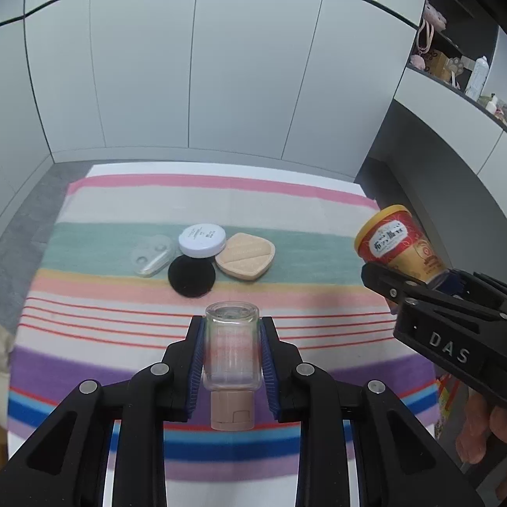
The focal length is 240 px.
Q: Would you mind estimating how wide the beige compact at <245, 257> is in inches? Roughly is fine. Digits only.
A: 2
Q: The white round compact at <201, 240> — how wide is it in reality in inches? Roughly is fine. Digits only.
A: 2
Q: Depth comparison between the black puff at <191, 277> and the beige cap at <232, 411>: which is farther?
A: black puff
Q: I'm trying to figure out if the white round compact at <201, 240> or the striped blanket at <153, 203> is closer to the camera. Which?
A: white round compact
